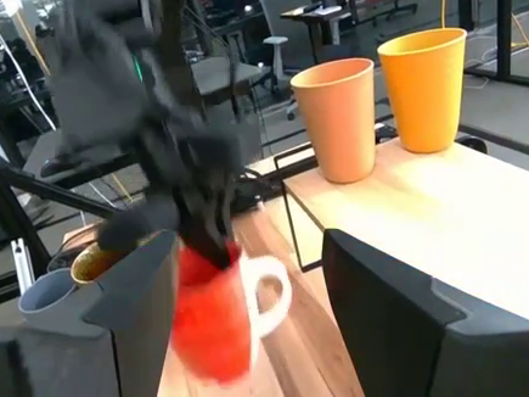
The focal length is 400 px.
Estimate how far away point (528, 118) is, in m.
2.708
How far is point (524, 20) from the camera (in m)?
4.154
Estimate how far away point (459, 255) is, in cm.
31.6
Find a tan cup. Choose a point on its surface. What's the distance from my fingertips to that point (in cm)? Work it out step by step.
Where the fingertips would meet: at (257, 245), depth ≈ 10.9 cm
Tan cup: at (333, 85), depth ≈ 39.4 cm
Ahead = object depth - fingertip depth = 39.4 - 10.9 = 28.5 cm
Right of the fingertips ≈ 10.3 cm
Down from the fingertips ≈ -11.0 cm
Straight-line distance = √(ahead² + right² + down²) = √(28.5² + 10.3² + (-11.0)²) = 32.2 cm
